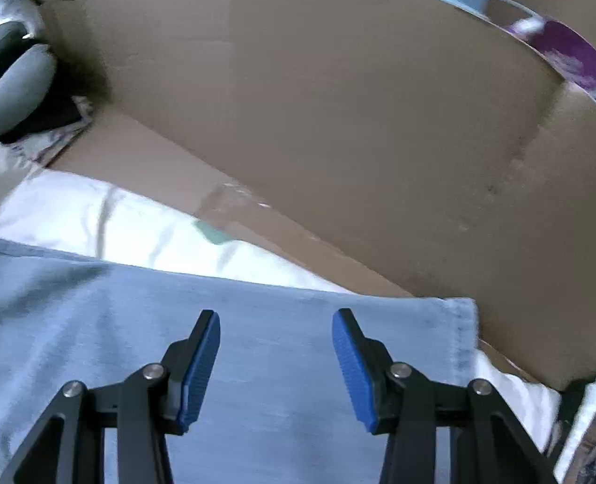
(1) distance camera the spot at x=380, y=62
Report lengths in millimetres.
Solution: 140
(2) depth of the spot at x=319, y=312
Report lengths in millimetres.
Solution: 213
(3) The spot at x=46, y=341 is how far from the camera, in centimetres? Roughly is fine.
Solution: 17
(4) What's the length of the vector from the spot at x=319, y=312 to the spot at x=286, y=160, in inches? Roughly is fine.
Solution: 5
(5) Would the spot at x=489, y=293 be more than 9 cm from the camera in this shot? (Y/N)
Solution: Y
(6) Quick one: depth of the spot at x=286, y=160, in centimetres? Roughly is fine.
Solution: 25
